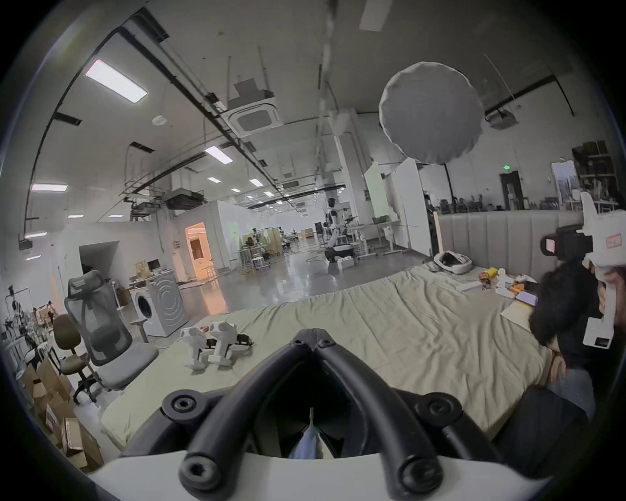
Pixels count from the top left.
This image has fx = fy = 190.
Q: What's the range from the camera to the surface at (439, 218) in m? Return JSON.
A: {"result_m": 1.2}
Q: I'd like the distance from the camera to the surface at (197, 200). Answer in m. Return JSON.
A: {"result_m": 6.3}
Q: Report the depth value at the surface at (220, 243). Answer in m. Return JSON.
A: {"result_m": 6.8}
